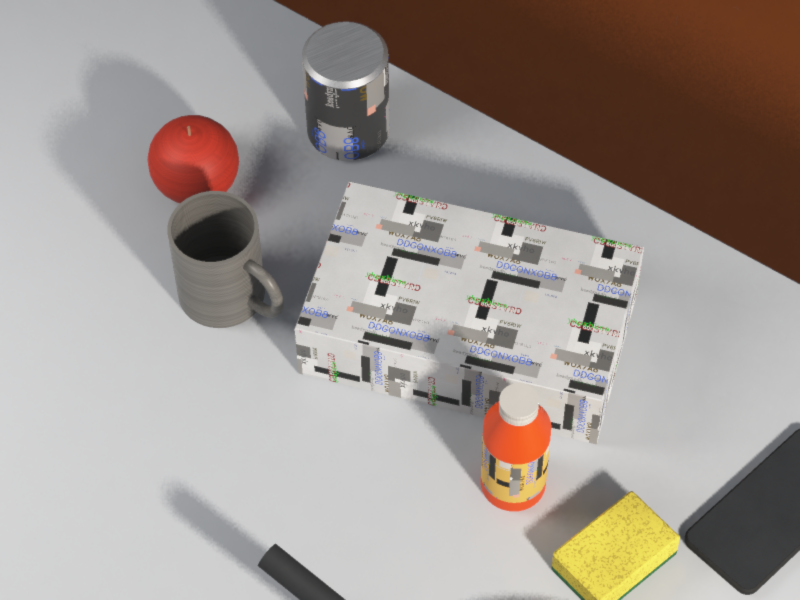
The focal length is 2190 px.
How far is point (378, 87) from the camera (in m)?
1.869
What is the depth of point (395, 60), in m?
3.094
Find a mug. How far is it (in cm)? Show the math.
Pixel: (224, 282)
Edges: (207, 191), (236, 324)
Apparent size = √((236 − 207)² + (324 − 191)²) = 136 px
Actual size ≈ 11.6 cm
Depth = focal length × actual size ÷ apparent size = 2190 × 11.6 ÷ 136 = 186.8 cm
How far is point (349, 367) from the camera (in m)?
1.785
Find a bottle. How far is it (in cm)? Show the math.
Pixel: (515, 449)
Edges: (482, 445), (548, 449)
Apparent size = √((548 − 482)² + (449 − 445)²) = 66 px
Actual size ≈ 5.1 cm
Depth = focal length × actual size ÷ apparent size = 2190 × 5.1 ÷ 66 = 169.2 cm
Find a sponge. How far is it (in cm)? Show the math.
Pixel: (616, 551)
Edges: (571, 589), (658, 517)
Apparent size = √((658 − 571)² + (589 − 517)²) = 113 px
Actual size ≈ 8.9 cm
Depth = focal length × actual size ÷ apparent size = 2190 × 8.9 ÷ 113 = 172.5 cm
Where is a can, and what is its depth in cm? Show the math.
Pixel: (346, 90)
Edges: (344, 22), (347, 160)
Apparent size = √((347 − 344)² + (160 − 22)²) = 138 px
Actual size ≈ 12.5 cm
Depth = focal length × actual size ÷ apparent size = 2190 × 12.5 ÷ 138 = 198.4 cm
